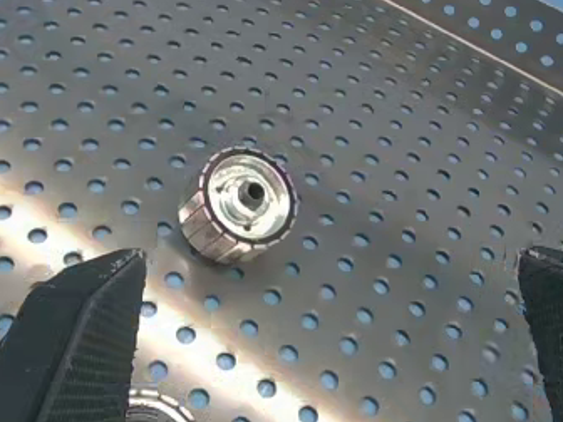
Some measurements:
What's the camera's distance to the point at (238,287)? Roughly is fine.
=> approximately 25cm
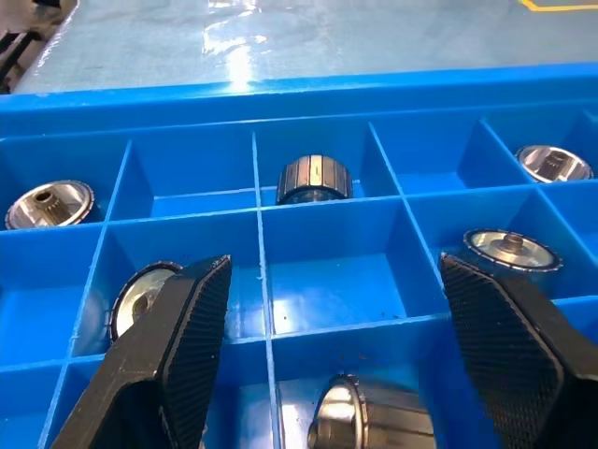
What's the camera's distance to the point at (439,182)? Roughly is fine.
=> approximately 20cm
